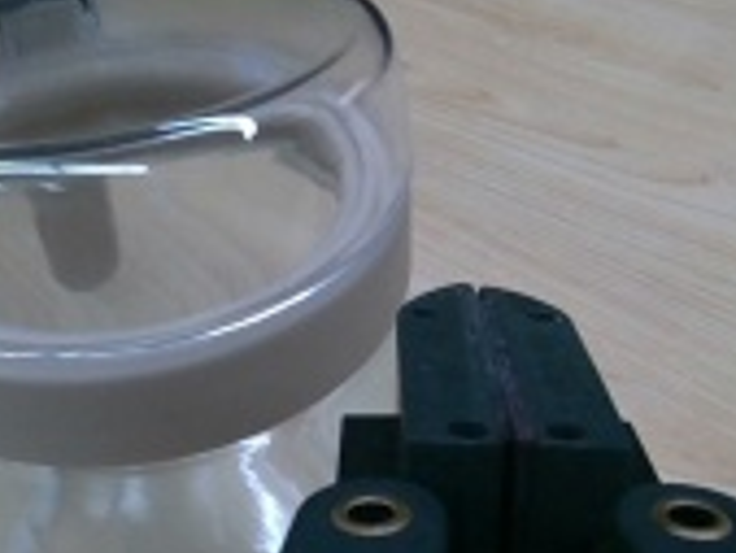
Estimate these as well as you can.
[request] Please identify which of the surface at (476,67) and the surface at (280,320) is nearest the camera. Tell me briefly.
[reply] That's the surface at (280,320).
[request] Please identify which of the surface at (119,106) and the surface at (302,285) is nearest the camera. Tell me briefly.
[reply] That's the surface at (302,285).
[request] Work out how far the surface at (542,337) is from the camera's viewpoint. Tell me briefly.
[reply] Depth: 3.8 in.
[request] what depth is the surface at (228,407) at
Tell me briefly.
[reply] Its depth is about 4.4 in.
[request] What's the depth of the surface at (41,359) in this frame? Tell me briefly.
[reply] That's 4.2 in.
